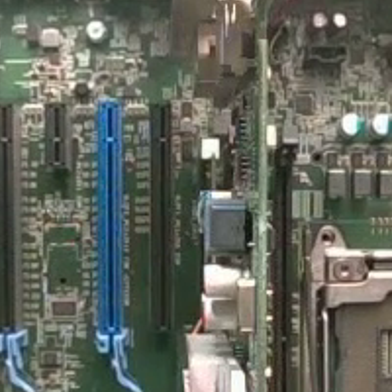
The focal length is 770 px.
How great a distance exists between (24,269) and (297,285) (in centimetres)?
11.0

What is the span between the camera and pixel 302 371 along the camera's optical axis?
309 millimetres

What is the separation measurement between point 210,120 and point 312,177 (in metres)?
0.047

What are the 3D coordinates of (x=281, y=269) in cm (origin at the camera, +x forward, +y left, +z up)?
(31.0, -3.4, -3.0)

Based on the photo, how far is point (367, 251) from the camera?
0.312 m

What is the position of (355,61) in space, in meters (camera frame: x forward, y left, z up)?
(0.317, -0.064, 0.054)

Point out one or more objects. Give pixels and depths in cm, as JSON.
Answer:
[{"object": "motherboard", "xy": [50, 269], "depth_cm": 30.8}]

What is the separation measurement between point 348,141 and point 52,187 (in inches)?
4.74

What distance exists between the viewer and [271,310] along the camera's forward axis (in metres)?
0.308

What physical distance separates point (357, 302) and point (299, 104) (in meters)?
0.083

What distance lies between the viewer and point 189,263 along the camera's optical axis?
309 mm

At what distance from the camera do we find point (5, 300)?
30.6 cm

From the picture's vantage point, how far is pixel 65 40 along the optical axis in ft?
1.025

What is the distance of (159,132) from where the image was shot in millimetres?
309

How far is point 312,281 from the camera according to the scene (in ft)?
1.017
